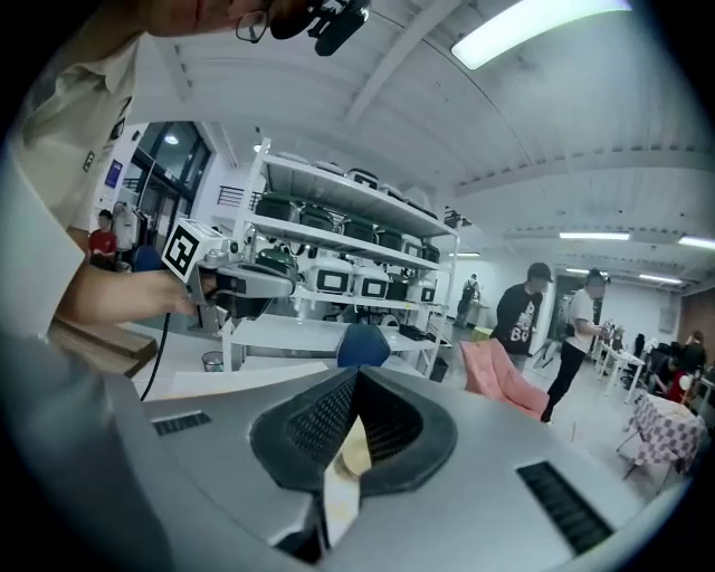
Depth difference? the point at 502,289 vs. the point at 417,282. 2.22 m
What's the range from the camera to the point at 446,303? 1.71 m
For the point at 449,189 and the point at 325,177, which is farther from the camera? the point at 449,189
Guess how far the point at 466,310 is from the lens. 4.56 m
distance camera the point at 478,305 4.34 m
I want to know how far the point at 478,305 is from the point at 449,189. 3.65 m
